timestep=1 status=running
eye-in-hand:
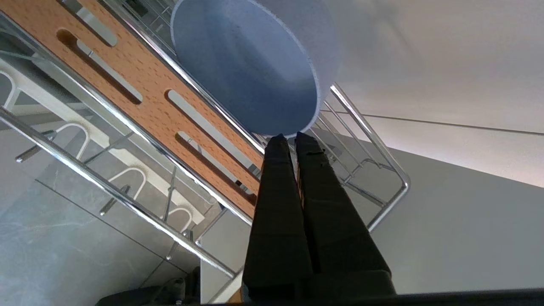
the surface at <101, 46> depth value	19.1 centimetres
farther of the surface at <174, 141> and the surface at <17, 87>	the surface at <17, 87>
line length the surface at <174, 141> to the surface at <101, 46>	8.2 centimetres
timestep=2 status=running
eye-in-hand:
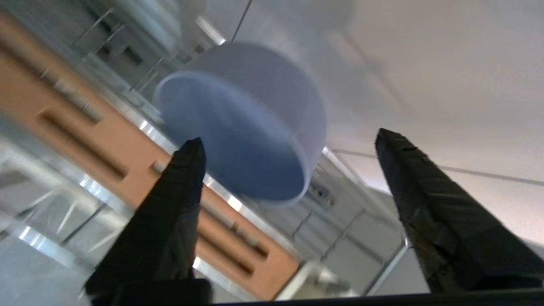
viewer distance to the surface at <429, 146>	32.1 centimetres
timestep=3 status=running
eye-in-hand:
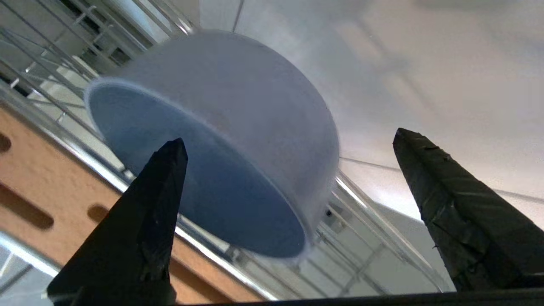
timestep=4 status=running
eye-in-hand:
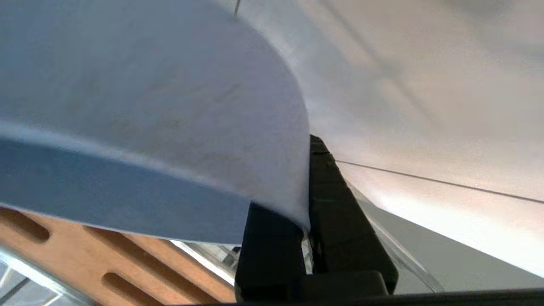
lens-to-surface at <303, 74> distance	33.5 centimetres
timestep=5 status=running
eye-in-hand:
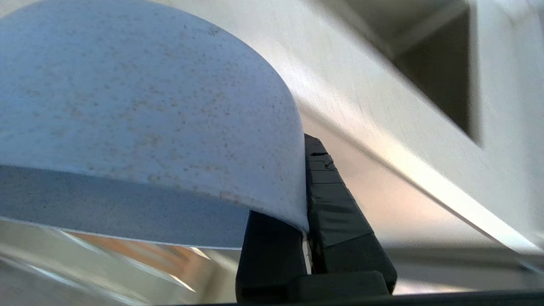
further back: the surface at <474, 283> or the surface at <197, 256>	the surface at <474, 283>
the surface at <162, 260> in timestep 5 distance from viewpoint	43.0 centimetres
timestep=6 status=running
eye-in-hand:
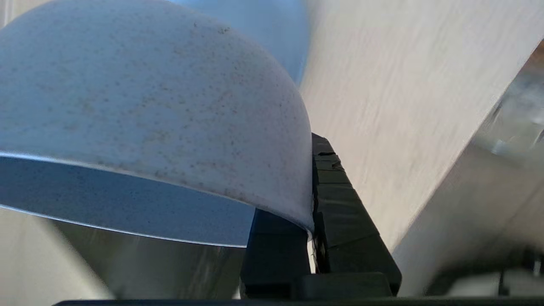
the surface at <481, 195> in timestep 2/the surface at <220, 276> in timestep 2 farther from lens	the surface at <481, 195> in timestep 2
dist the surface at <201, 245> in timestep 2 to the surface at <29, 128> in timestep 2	14.3 centimetres
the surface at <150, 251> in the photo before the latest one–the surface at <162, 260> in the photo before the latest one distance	2.3 centimetres
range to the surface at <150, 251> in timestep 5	42.9 centimetres
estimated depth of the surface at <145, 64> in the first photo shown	19.7 centimetres
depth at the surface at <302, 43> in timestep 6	26.9 centimetres
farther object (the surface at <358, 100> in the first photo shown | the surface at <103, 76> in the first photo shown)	the surface at <358, 100> in the first photo shown
